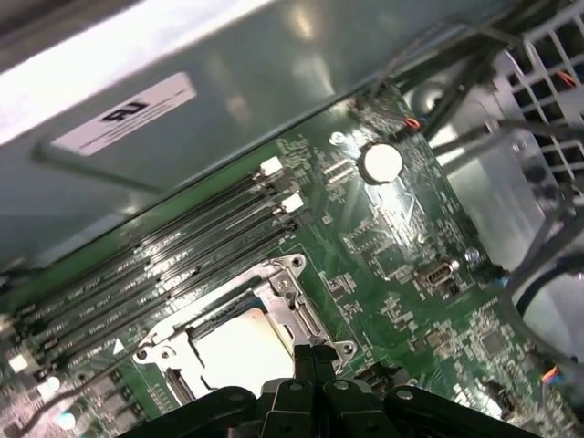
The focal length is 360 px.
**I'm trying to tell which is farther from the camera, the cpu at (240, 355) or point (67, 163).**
The cpu at (240, 355).

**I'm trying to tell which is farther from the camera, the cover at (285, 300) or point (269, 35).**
The cover at (285, 300).

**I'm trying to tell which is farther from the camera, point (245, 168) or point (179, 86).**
Point (245, 168).

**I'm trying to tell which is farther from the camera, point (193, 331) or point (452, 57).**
Point (452, 57).

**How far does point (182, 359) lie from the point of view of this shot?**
18.5 centimetres.

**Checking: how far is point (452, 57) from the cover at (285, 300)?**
17.4 centimetres.

